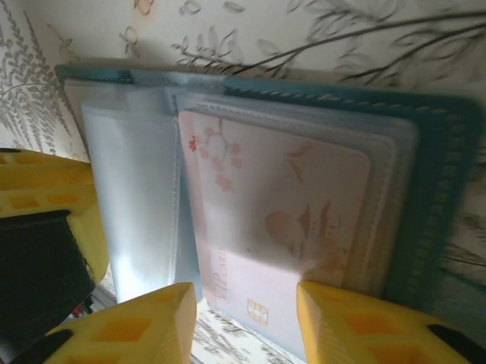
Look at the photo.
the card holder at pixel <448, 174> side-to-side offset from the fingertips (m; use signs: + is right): 0.04
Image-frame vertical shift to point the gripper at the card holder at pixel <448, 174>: up
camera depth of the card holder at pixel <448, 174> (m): 0.06
